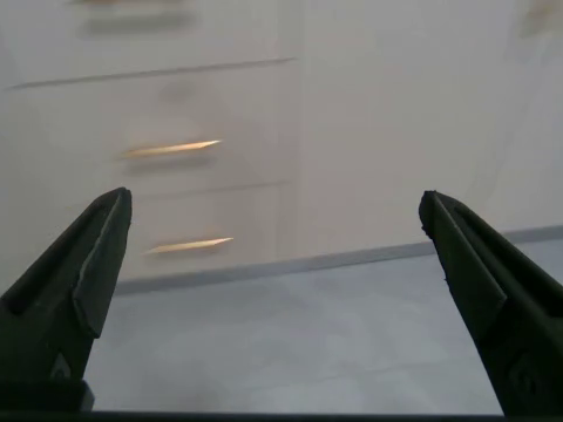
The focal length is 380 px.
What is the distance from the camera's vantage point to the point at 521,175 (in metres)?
0.887

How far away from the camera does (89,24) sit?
50.2cm

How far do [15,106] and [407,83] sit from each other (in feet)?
2.100

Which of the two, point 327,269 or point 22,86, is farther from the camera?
point 327,269

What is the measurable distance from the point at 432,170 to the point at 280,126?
1.169ft

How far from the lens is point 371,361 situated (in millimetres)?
804

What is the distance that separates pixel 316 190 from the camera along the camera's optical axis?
0.798 metres

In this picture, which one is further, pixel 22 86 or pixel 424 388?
pixel 424 388

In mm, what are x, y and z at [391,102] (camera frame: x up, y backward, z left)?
(193, -697, -193)

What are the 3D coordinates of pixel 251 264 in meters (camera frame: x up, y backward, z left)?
(-0.128, -0.920, 0.074)

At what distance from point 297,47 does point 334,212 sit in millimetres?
377

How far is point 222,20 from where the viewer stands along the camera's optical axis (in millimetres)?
542

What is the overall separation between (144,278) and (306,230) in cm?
40.5

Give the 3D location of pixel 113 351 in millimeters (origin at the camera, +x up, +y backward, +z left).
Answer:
(-313, -823, 376)

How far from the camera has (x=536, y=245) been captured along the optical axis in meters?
1.038

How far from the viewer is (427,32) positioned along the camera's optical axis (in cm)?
62.4

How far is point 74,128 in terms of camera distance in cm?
59.5

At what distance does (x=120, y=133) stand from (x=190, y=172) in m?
0.142

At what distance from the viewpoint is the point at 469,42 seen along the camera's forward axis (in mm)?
652

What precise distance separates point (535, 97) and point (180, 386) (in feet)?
2.906
